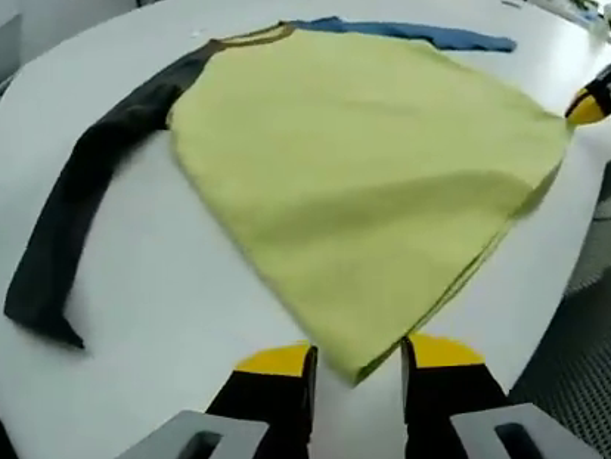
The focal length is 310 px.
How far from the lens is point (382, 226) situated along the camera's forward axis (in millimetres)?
182

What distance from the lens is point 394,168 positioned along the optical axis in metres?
0.212

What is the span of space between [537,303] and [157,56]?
1.753 feet

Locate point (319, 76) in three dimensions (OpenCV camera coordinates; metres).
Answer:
(0.011, -0.161, 0.303)

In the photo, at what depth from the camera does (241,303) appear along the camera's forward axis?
0.159 meters

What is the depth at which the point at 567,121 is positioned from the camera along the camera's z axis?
0.847 feet

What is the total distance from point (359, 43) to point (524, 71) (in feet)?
0.879

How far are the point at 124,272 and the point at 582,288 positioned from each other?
0.290 metres

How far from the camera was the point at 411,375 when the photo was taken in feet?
0.271

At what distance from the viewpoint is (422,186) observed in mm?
200

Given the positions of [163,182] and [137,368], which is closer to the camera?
[137,368]

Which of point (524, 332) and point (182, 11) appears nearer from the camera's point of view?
point (524, 332)

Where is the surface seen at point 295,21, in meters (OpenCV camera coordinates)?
(-0.027, -0.342, 0.439)

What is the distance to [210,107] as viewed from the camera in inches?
10.44

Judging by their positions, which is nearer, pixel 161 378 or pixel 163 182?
pixel 161 378

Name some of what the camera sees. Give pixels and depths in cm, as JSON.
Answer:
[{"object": "white table", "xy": [151, 304], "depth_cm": 15.9}]

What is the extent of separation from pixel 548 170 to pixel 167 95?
1.188ft

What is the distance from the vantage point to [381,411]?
0.122 m
